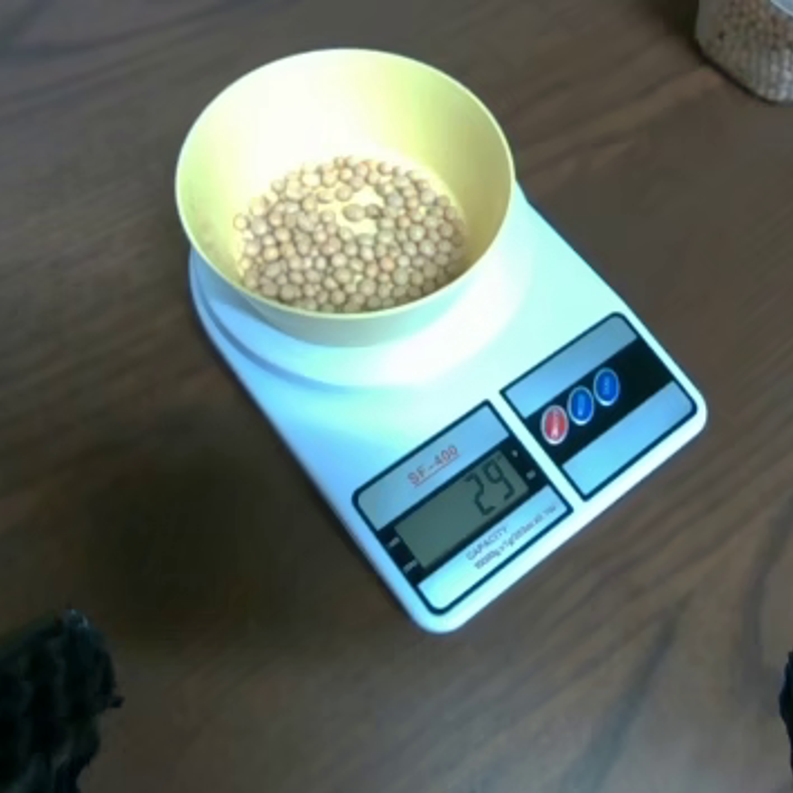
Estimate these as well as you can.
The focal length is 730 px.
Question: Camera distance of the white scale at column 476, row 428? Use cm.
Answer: 28.8

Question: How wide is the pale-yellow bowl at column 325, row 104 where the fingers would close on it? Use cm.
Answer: 11.6

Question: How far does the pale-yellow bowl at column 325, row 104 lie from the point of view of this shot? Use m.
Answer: 0.289

